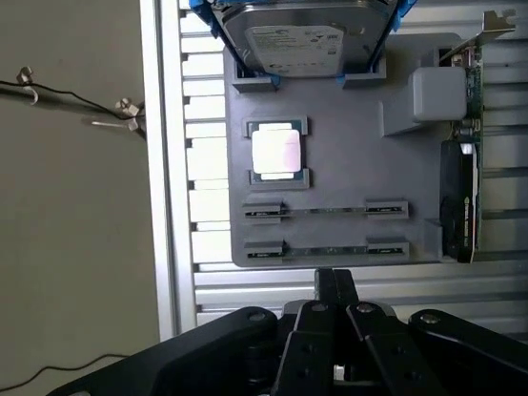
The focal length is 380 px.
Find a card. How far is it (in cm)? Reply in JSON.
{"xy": [461, 202], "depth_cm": 27.2}
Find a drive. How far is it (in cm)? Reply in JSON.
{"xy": [291, 41], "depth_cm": 24.4}
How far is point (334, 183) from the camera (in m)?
0.345
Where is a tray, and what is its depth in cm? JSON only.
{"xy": [334, 174], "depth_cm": 34.5}
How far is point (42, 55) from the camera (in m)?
1.267
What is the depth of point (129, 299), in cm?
128.3
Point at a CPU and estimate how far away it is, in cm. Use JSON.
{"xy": [277, 150], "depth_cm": 33.0}
